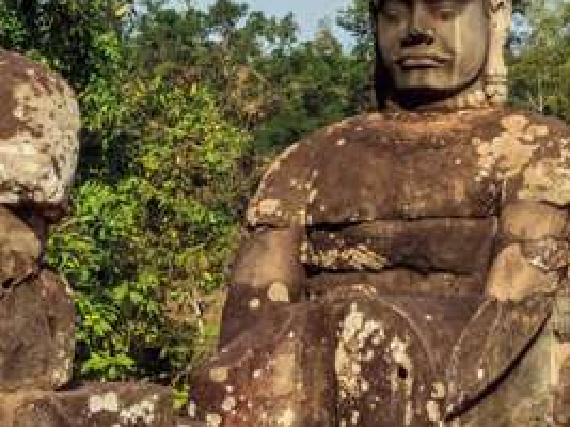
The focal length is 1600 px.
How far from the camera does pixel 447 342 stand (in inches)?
201

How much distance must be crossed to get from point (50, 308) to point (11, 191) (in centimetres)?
32

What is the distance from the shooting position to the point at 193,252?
11.4m

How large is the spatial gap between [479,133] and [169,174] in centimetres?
566

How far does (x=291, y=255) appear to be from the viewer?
5869 millimetres

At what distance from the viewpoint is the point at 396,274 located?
5754 millimetres

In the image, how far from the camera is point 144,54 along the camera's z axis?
2293 cm

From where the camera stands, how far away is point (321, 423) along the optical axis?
5.15 m

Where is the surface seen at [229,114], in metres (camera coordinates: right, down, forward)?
(-0.65, -1.16, 18.78)

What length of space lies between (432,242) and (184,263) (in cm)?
578

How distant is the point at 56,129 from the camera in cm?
426

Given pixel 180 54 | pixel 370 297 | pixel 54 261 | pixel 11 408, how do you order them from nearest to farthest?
pixel 11 408 → pixel 370 297 → pixel 54 261 → pixel 180 54

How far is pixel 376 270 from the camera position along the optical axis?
5762 millimetres

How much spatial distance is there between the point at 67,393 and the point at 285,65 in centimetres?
3576

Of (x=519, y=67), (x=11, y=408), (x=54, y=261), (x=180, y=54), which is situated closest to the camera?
(x=11, y=408)

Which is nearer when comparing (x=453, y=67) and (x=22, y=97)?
(x=22, y=97)

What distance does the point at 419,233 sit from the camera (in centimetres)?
572

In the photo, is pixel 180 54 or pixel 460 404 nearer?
pixel 460 404

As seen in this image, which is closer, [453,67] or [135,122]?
[453,67]

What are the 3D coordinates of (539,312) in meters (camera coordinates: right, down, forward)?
(0.87, 0.34, 5.44)

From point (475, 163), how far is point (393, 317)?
975mm

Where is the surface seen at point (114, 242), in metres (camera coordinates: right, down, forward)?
(-1.15, 0.19, 10.93)

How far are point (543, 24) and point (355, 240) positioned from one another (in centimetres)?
3244
